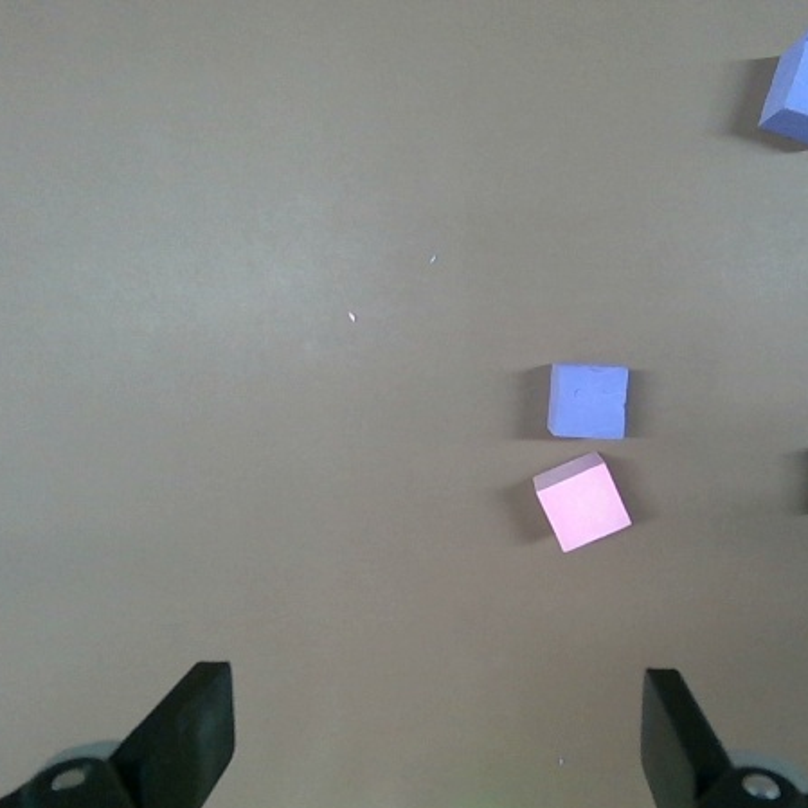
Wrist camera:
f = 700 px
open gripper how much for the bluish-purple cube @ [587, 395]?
A grasp on the bluish-purple cube @ [587, 395] requires a jaw opening of about 6.3 cm.
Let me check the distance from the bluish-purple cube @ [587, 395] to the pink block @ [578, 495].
In the real scene, the bluish-purple cube @ [587, 395] and the pink block @ [578, 495] are separated by 8.6 cm, point to point.
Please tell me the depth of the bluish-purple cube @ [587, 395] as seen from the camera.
Along the camera's viewing axis, the bluish-purple cube @ [587, 395] is 57.9 cm out.
